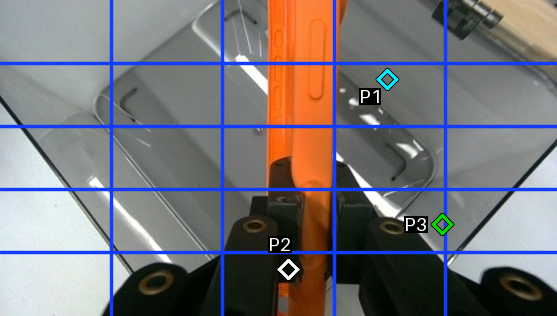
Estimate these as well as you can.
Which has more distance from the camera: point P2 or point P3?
Point P3.
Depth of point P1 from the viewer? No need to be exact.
224 millimeters.
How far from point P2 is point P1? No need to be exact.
193 millimeters.
